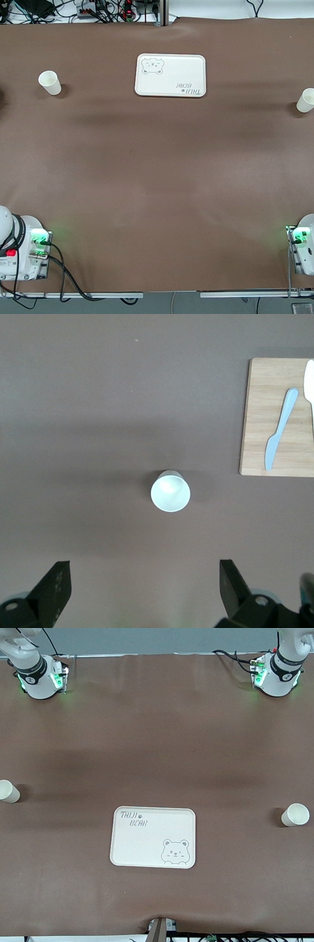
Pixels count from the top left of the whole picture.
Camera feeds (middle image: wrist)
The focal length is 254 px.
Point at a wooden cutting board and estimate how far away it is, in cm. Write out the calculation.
Location: (308, 416)
Edge pixels: (304, 476), (306, 358)
Apparent size = √((306 − 304)² + (476 − 358)²) = 118 px
True size ≈ 24.0 cm
Depth = focal length × true size / apparent size = 254 × 24.0 / 118 = 51.7 cm
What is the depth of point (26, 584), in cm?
65.2
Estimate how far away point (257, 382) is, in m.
0.505
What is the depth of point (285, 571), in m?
0.619
